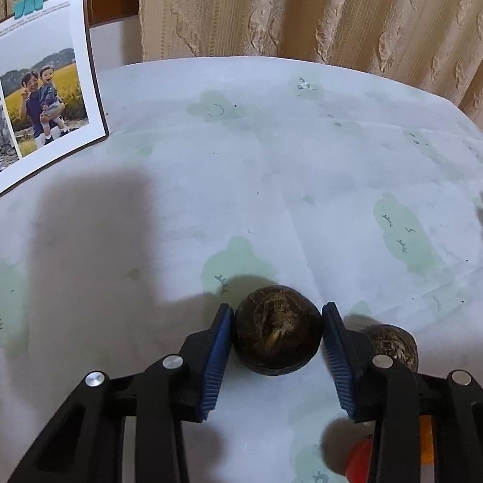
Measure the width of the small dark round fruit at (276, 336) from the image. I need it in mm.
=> Something like 37 mm.
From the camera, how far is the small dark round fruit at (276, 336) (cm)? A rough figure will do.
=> 10 cm, roughly.
